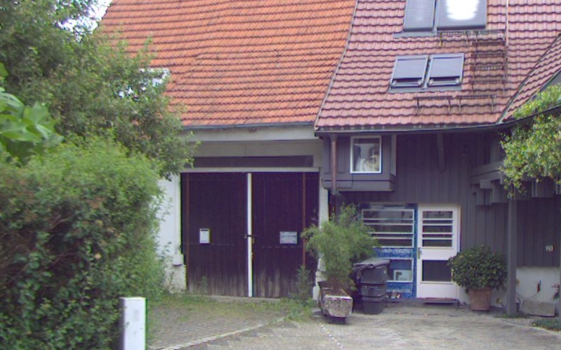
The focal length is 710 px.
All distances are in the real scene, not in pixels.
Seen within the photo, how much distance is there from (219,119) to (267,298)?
12.6ft

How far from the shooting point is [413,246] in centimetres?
1548

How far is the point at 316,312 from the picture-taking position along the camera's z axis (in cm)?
1308

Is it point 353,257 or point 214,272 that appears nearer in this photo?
point 353,257

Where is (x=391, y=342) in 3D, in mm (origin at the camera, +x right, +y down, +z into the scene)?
(1613, 2345, 10080)

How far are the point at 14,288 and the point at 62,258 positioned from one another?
261 millimetres

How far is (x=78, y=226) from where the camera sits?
3.17 meters

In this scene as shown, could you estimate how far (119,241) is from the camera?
360 cm

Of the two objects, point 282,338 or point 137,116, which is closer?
point 282,338

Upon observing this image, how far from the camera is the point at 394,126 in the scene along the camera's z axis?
1435 centimetres

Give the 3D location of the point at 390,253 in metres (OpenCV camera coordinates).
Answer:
(2.46, 1.68, 15.67)

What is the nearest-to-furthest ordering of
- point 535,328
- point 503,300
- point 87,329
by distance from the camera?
point 87,329 → point 535,328 → point 503,300

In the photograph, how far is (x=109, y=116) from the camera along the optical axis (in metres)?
10.1

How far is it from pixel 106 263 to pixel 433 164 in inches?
498

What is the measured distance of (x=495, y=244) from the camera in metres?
14.7

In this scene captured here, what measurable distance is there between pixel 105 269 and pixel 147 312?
68 centimetres

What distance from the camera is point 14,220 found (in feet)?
9.99

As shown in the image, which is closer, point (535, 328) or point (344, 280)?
point (535, 328)

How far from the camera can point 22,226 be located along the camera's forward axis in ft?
10.1

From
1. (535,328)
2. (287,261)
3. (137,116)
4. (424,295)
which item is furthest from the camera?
(287,261)

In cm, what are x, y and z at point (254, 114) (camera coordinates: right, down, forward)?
(-53, -122, 1566)

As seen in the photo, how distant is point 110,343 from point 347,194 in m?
12.7

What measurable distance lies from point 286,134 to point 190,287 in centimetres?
388
